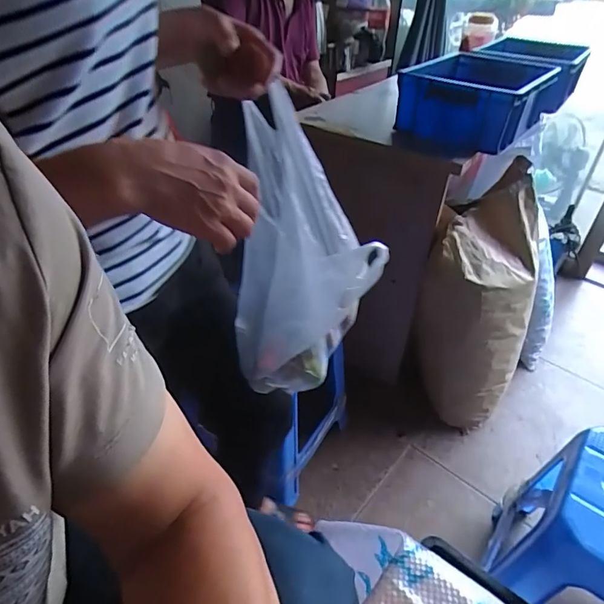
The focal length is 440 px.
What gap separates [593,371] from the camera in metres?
1.568

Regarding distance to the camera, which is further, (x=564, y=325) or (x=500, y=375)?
(x=564, y=325)

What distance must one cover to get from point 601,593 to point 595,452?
0.699ft

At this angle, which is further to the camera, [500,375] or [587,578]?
[500,375]

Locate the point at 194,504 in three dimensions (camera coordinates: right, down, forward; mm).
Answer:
(-63, 118, 256)

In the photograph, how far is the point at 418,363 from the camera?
4.149 feet

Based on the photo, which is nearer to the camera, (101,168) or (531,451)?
(101,168)

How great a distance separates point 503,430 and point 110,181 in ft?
4.287

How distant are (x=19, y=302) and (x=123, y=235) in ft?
0.774

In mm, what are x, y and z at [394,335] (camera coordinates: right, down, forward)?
(268, 97, 1273)

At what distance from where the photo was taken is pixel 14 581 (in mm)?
215

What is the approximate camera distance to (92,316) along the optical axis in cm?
21.3

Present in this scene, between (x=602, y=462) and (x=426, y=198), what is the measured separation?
60.9 cm

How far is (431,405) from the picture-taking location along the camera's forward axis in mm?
1286

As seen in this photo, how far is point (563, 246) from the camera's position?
1.716 m

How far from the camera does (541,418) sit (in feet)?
4.406

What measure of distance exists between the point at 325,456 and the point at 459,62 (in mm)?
1105

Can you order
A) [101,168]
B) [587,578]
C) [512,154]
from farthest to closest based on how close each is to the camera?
[512,154] > [587,578] > [101,168]

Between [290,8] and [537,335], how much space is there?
1241 millimetres

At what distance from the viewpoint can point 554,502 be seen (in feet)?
2.335

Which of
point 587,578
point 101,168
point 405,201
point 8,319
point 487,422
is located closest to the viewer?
point 8,319

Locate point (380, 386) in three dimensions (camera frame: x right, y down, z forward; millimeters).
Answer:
(243, 259, 1349)

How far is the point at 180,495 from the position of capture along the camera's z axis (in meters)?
0.254
